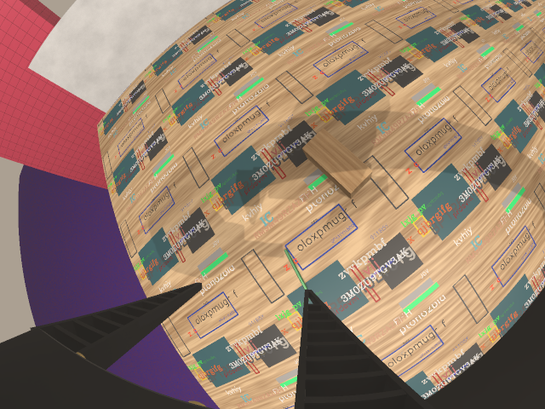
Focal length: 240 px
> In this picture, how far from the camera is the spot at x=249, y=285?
240 mm
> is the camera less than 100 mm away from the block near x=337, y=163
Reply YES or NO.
NO
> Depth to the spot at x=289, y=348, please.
216 mm
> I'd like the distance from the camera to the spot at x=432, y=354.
167 mm
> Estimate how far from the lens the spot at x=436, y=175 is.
196 mm
